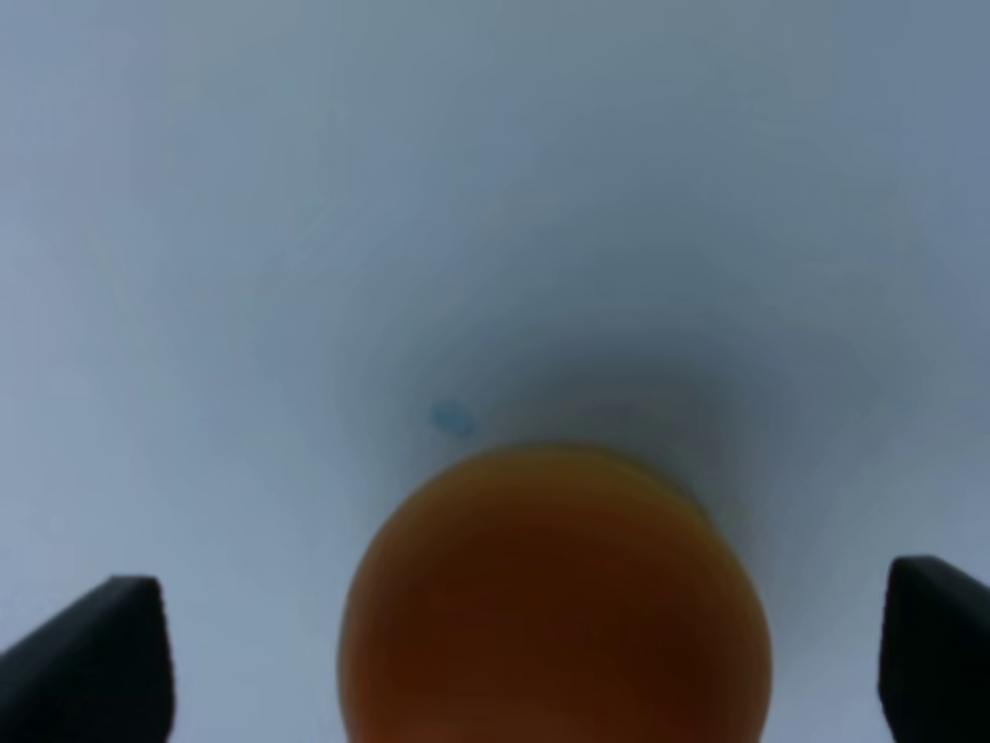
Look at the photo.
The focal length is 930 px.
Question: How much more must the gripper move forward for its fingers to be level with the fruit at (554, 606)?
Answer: about 10 millimetres

